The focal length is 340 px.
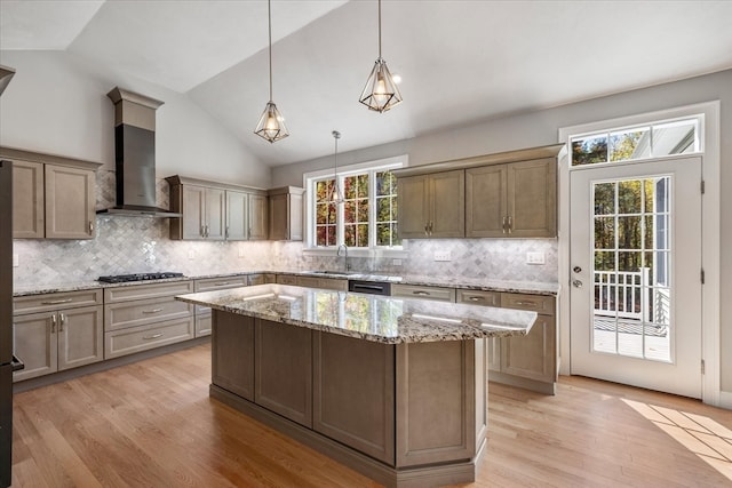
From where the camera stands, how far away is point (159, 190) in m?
4.55

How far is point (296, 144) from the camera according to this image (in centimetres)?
525

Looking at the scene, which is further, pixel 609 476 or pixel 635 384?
pixel 635 384

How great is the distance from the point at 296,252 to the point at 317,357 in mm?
3695

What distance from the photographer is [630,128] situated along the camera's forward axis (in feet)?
10.4

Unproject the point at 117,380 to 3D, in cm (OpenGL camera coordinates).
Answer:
(-245, -134, -338)

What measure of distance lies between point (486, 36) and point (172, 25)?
2955 millimetres

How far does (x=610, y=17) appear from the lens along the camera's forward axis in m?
2.58

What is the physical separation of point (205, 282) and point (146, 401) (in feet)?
5.82

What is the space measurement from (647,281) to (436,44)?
287 centimetres

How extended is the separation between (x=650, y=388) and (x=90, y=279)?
5.82 m

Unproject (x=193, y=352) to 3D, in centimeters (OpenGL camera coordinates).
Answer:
(-212, -134, -423)

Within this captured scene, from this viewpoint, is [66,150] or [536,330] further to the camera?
[66,150]

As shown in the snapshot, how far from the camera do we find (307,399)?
2252 mm

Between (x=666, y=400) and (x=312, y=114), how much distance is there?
185 inches

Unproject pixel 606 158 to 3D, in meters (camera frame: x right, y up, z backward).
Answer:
(2.30, 0.82, -3.29)

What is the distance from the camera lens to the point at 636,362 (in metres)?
3.12

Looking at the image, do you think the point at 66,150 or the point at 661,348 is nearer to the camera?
the point at 661,348

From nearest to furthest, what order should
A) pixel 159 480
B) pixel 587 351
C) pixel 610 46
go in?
pixel 159 480 → pixel 610 46 → pixel 587 351

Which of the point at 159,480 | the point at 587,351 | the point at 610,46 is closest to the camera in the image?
the point at 159,480

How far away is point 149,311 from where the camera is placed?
396 centimetres

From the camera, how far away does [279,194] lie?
550 cm

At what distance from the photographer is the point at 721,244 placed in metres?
2.78
